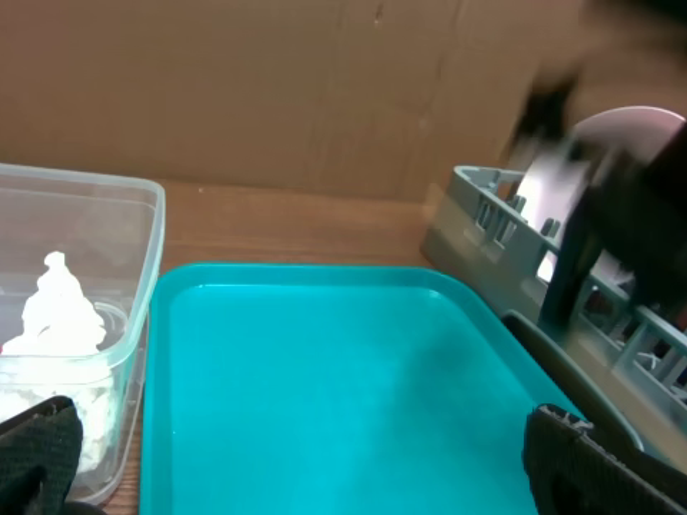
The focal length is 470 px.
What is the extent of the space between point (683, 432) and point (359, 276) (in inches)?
10.31

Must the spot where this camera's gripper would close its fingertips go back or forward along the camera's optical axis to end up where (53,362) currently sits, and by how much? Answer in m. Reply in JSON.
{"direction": "forward", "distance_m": 0.076}

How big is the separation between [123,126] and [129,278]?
0.888 feet

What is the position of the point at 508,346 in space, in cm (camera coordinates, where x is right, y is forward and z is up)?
(13.9, 40.6, -7.6)

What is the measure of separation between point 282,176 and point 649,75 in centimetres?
52.8

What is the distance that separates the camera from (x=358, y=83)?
57.4cm

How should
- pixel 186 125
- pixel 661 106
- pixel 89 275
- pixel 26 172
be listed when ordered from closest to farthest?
1. pixel 26 172
2. pixel 89 275
3. pixel 186 125
4. pixel 661 106

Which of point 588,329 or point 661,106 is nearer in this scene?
point 588,329

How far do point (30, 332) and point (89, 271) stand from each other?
100 millimetres

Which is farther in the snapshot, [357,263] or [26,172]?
[357,263]

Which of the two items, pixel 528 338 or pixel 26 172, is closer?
pixel 26 172

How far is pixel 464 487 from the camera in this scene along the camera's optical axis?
0.946ft

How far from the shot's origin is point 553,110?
27.4cm

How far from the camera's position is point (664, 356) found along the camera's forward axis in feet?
1.053

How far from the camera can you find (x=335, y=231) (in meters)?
0.552

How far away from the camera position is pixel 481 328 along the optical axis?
0.433 meters

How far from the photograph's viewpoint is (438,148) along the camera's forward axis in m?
0.652

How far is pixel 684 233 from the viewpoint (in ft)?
0.702

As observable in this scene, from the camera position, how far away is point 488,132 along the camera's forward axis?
2.166 ft

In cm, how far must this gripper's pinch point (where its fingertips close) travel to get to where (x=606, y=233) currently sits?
21.4

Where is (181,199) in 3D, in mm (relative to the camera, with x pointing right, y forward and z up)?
(-191, 533, 68)

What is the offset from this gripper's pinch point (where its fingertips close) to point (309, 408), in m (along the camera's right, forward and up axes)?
(-0.014, 0.218, -0.068)

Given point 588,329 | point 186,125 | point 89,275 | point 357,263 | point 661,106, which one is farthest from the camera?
point 661,106

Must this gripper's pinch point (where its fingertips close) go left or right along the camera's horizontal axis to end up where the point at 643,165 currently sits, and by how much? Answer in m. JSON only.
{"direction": "right", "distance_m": 0.153}

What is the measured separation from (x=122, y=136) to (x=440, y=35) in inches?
15.79

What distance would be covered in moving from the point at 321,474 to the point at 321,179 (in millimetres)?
430

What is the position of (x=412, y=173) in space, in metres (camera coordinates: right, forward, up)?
(0.096, 0.664, 0.117)
